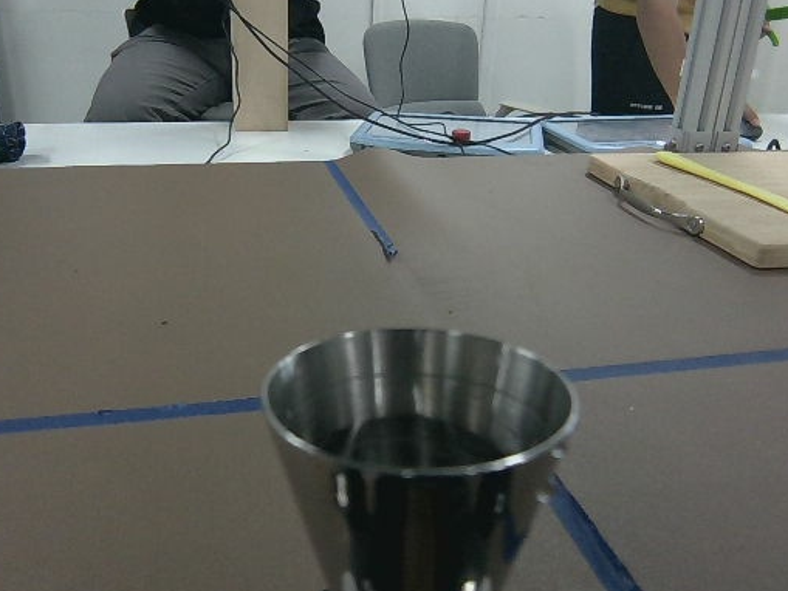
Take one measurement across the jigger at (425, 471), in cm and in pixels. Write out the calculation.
Actual size ≈ 4.1 cm
Edge pixels: (285, 471), (553, 471)
Size in the image = 553 − 285 = 268 px
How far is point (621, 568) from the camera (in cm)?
23.2
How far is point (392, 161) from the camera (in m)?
0.692
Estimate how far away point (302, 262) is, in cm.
46.0
